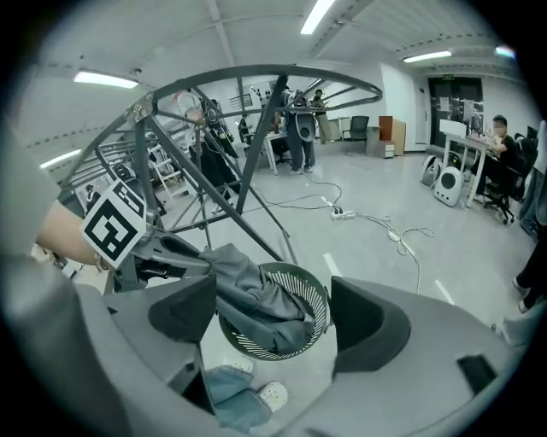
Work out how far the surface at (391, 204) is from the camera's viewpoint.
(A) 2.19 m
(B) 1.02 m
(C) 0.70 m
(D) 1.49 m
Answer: (B) 1.02 m
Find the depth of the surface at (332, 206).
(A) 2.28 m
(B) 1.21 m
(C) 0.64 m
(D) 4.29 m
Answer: (B) 1.21 m
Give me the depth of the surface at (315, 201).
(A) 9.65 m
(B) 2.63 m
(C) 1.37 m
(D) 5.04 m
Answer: (C) 1.37 m
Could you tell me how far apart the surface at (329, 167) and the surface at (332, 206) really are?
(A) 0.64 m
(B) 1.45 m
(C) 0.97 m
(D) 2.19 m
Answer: (B) 1.45 m
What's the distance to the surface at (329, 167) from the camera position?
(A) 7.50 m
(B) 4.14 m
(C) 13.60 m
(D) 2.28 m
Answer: (D) 2.28 m
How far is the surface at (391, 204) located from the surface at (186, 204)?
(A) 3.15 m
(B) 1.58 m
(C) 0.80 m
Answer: (A) 3.15 m
